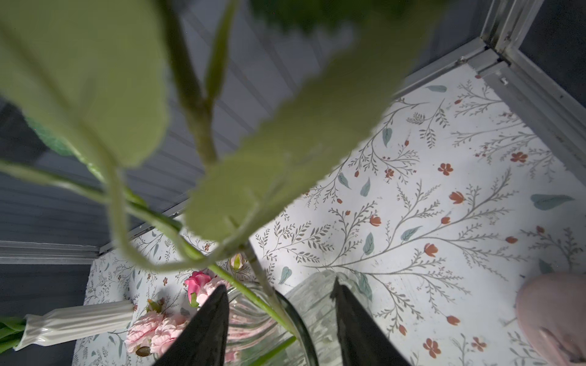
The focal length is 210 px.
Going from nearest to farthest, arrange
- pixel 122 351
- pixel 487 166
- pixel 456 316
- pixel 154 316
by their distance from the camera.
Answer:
1. pixel 456 316
2. pixel 487 166
3. pixel 154 316
4. pixel 122 351

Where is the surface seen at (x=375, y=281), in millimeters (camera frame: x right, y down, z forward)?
(131, 136, 292)

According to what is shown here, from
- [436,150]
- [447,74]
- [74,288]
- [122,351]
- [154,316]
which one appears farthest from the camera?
[74,288]

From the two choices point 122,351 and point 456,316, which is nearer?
point 456,316

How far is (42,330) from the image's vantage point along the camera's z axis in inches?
15.04

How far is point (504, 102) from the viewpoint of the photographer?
283 mm

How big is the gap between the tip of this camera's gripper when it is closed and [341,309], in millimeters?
26

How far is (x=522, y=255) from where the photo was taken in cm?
23.2

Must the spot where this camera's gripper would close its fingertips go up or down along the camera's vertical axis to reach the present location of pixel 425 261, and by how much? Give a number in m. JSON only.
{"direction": "down", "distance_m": 0.051}

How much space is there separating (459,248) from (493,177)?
0.095m

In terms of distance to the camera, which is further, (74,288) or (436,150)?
(74,288)

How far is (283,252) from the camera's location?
374mm

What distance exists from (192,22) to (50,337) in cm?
57.4

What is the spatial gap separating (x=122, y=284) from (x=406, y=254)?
71.7 cm

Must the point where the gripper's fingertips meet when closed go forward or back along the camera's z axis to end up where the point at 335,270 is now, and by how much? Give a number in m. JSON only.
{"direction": "forward", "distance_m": 0.227}

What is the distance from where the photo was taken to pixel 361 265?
0.307 metres

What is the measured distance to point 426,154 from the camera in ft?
1.014

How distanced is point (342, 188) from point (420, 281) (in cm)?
16.1

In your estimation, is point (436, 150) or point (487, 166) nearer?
point (487, 166)

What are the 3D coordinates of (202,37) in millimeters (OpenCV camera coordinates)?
(-96, -156, 242)

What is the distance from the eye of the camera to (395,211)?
30.7 cm

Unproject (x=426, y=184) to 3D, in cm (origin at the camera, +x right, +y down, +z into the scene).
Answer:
(20.7, 0.7, 29.7)

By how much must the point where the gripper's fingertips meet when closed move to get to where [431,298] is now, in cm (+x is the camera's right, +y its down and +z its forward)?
(18.5, 8.9, 16.3)

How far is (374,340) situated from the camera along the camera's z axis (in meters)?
0.061

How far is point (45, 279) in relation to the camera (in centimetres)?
62.1

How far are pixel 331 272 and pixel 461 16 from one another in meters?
0.404

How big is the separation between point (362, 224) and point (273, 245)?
0.547 ft
